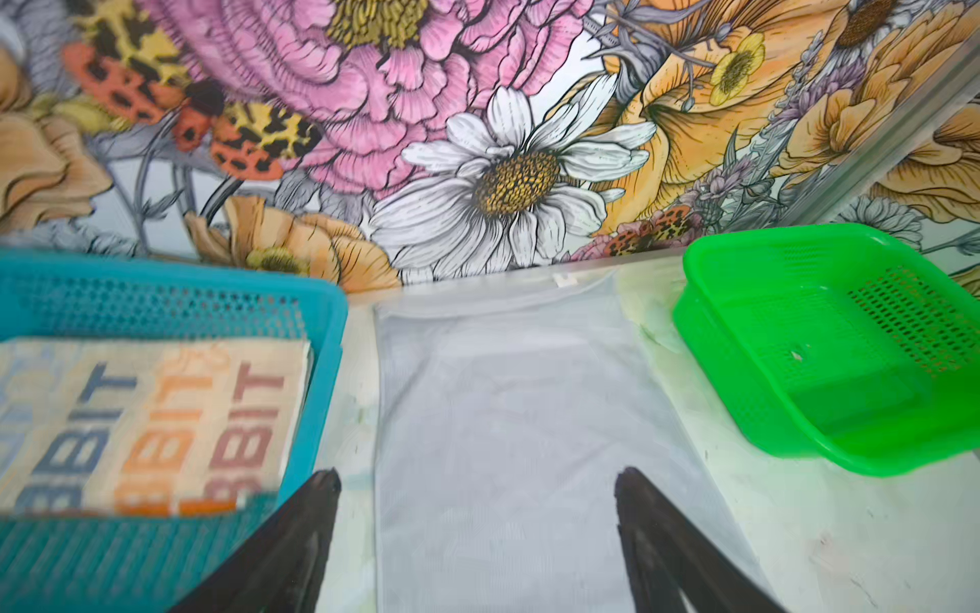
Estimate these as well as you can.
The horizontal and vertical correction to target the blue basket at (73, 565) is 31 centimetres to the left and 20 centimetres down.
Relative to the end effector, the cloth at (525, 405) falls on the right.
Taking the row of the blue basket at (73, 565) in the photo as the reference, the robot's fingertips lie above it.
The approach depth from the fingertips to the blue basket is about 9 centimetres.
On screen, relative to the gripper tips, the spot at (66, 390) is higher.
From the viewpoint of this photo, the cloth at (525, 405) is 38 centimetres away.
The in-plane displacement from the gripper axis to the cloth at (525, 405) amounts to 6 centimetres to the right and 19 centimetres down.
